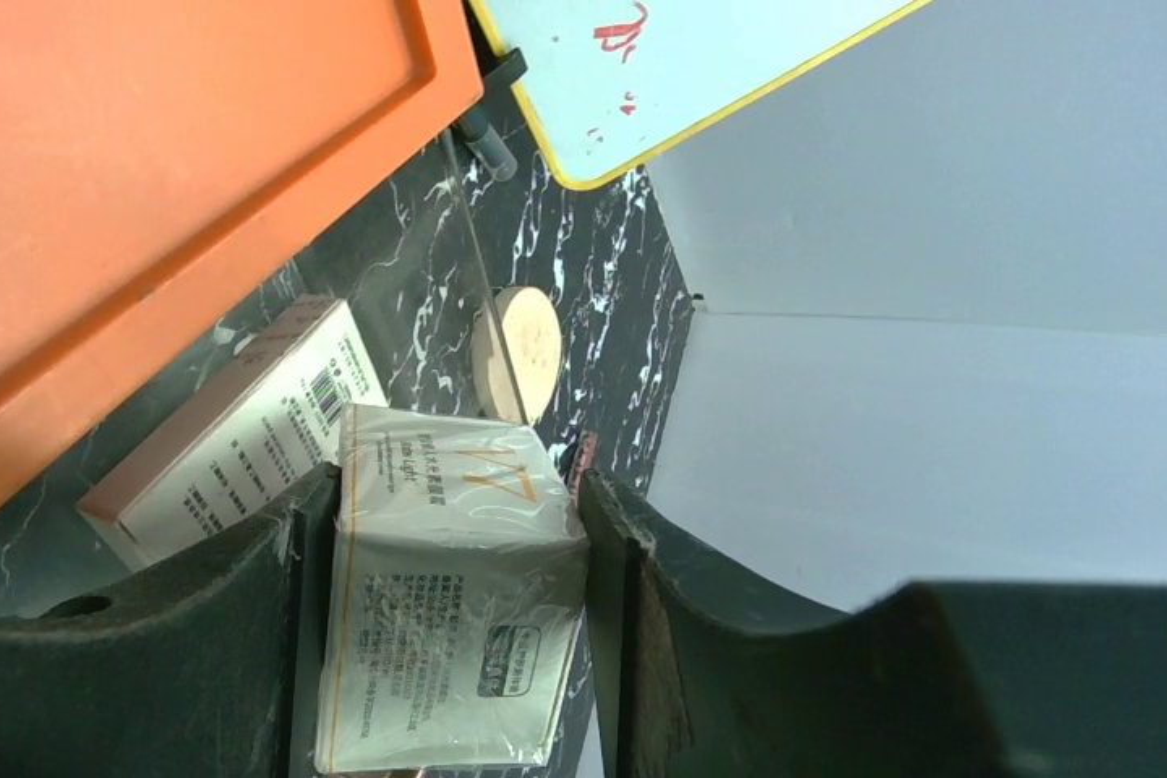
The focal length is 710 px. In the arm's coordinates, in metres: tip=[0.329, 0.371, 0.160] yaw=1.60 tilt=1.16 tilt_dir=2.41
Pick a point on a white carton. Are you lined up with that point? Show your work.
White carton: pixel (247, 436)
Where the gripper would land if lowered straight down: (304, 452)
Gap right in the picture ≈ -0.017 m
Gap up in the picture ≈ 0.007 m
Picture right, in the arm's axes = (cos(yaw), sin(yaw)) = (cos(1.60), sin(1.60)) = (-0.029, 1.000)
Picture up, in the arm's axes = (-sin(yaw), cos(yaw)) = (-1.000, -0.029)
Move = gap right · picture right + gap up · picture up = -0.017 · (-0.029, 1.000) + 0.007 · (-1.000, -0.029) = (-0.007, -0.017) m
New position = tip + move = (0.329, 0.371) + (-0.007, -0.017) = (0.322, 0.354) m
Distance to move = √((-0.007)² + (-0.017)²) = 0.018 m
Lined up (within 0.02 m)? 0.018 < 0.02, so yes
